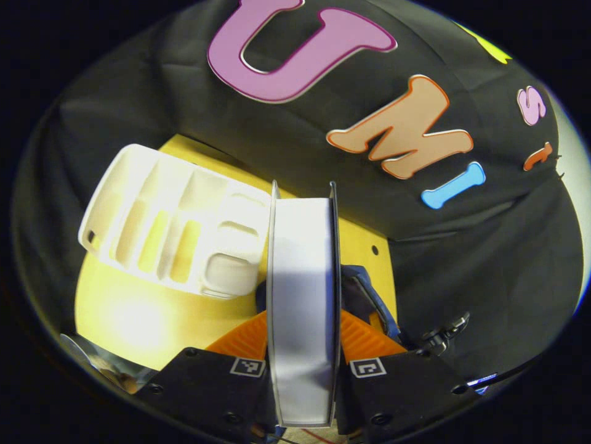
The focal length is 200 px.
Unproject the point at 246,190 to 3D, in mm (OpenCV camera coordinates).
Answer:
(-100, -74, 390)

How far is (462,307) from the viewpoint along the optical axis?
0.591 metres

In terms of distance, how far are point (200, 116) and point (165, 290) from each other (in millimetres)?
474

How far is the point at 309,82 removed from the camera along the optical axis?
0.263 m

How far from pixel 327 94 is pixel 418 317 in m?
1.026

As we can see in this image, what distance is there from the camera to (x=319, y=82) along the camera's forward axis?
0.271 meters

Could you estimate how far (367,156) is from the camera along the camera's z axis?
1.420 ft

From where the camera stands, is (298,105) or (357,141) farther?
(357,141)

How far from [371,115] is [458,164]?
275 mm

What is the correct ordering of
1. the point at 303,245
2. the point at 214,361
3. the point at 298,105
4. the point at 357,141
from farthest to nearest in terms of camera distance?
the point at 357,141 → the point at 298,105 → the point at 303,245 → the point at 214,361

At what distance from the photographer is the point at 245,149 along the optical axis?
488 mm

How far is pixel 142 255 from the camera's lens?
14.09 inches

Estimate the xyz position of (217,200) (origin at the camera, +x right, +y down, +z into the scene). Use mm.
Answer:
(-167, -53, 393)

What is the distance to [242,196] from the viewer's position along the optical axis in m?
0.381

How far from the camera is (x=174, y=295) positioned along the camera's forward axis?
1.181 feet

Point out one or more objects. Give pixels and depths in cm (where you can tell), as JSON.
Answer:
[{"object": "white slotted bookshelf", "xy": [171, 237], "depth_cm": 42.0}, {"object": "blue schoolbag", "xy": [370, 295]}, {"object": "thick book", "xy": [303, 295], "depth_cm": 10.3}]

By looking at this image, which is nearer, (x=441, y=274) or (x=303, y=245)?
(x=303, y=245)

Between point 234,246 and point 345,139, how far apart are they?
1.132 feet
